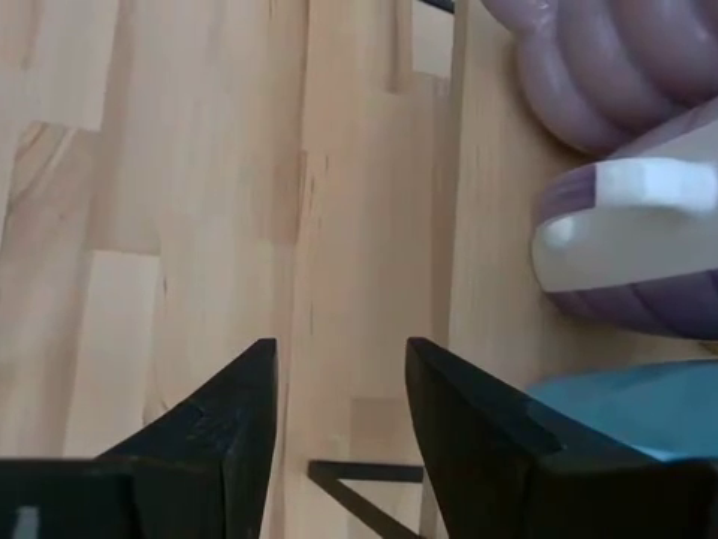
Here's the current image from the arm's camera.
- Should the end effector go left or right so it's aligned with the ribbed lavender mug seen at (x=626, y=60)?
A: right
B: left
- A
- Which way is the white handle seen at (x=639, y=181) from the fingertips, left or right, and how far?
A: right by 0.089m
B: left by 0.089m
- A
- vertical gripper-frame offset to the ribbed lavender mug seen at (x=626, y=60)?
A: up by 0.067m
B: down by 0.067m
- A
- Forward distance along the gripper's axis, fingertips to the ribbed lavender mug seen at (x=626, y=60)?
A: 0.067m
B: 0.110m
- B
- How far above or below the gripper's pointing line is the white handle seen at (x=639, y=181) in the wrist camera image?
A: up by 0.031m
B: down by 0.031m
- A
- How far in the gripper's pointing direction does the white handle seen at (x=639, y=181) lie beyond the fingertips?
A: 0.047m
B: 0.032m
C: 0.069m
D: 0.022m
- A
